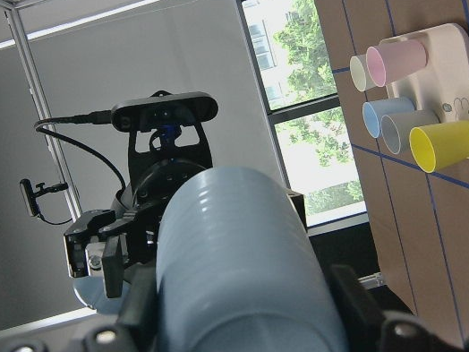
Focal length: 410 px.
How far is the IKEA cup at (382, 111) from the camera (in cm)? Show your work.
Physical size ≈ 9.7 cm
Edges: (365, 124), (403, 96)
Size in pixels = √((403 − 365)² + (124 − 96)²) = 47 px
Depth = focal length × physical size / size in pixels = 410 × 9.7 / 47 = 84.6 cm
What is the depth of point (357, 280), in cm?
14.0
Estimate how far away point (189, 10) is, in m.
2.169
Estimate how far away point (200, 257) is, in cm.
12.6
